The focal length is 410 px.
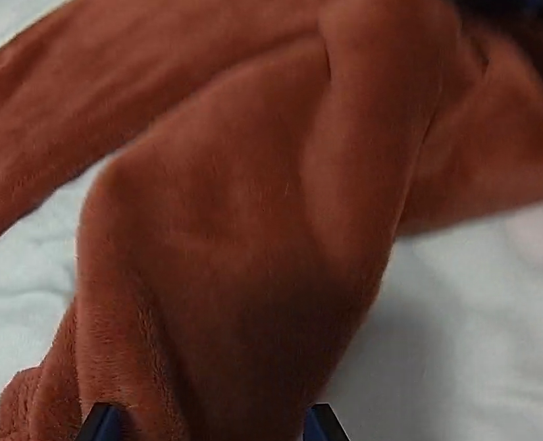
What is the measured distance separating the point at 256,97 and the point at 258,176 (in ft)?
0.120

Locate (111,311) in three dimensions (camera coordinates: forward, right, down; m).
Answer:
(0.112, -0.048, 0.027)

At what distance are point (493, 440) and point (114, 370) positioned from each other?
141mm

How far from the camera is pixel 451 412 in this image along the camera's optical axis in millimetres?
127

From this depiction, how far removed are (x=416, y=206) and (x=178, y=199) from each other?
95mm

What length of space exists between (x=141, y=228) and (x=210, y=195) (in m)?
0.027

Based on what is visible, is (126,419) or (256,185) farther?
(256,185)

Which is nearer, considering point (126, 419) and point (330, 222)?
point (126, 419)

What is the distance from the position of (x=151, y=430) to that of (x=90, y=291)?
0.155ft

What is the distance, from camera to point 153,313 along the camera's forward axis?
116mm

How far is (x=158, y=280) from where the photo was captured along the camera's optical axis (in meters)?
0.121

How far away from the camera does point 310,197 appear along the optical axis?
14.6 cm

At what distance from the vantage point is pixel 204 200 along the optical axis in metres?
0.137

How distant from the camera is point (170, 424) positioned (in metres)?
0.106

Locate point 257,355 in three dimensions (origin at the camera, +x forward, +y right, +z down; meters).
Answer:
(0.125, -0.004, 0.044)

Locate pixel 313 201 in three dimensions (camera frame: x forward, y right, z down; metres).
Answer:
(0.145, 0.015, -0.007)

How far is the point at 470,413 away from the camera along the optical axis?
126 mm

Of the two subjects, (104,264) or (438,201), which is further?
(438,201)

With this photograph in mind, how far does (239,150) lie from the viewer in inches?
5.76

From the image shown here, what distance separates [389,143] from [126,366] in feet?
0.390

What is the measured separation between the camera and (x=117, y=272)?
0.383ft
